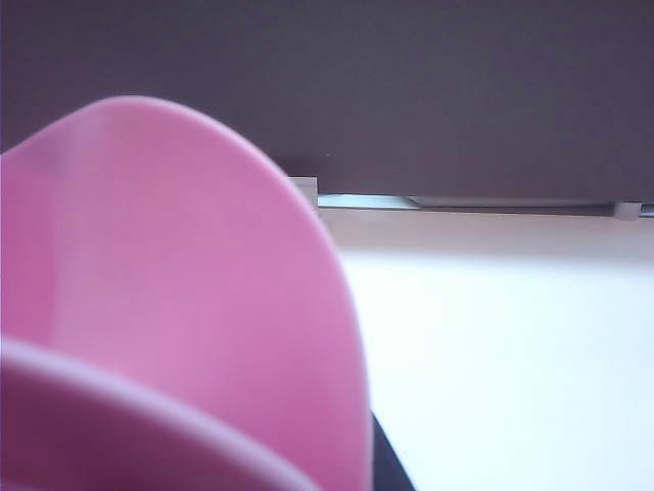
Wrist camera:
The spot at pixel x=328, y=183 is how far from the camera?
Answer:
Approx. 0.529 metres
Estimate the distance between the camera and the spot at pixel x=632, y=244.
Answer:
Approx. 0.457 metres
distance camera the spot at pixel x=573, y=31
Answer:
Approx. 0.410 metres
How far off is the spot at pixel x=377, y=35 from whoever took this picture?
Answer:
Approx. 0.434 metres
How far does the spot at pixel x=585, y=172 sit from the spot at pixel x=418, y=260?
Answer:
Approx. 0.198 metres
